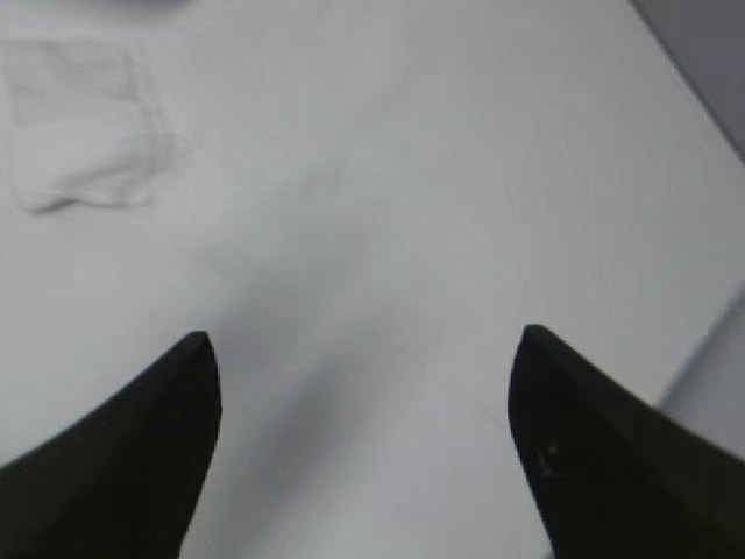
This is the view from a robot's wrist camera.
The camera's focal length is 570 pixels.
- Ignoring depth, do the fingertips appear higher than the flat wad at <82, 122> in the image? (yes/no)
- No
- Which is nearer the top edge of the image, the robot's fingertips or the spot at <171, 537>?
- The robot's fingertips
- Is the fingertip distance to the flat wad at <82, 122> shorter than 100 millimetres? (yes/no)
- No
